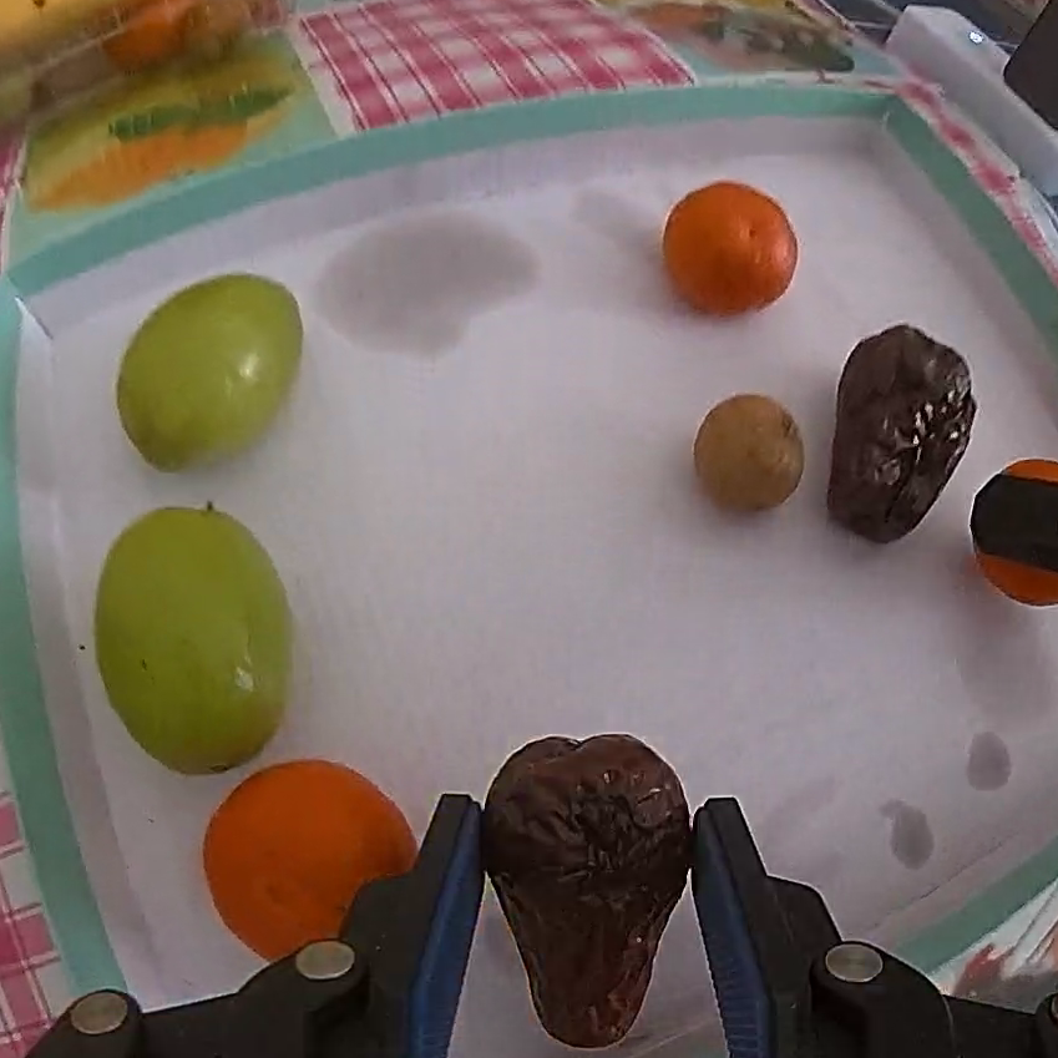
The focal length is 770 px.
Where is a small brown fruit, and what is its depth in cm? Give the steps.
Location: (749, 454)
Opposite edges: (693, 452), (804, 452)
Apparent span = 804 - 693 = 111 px
Actual span ~ 2.4 cm
Depth = focal length * actual span / apparent span = 770 * 2.4 / 111 = 16.6 cm
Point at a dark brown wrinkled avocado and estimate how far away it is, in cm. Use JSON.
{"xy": [582, 825], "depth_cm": 10.6}
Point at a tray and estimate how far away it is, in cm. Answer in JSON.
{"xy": [922, 747], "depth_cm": 16.4}
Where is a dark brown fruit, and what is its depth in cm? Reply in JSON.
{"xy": [909, 391], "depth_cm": 15.7}
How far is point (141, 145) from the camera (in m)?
0.188
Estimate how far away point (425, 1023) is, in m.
0.072
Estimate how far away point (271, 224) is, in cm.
17.2
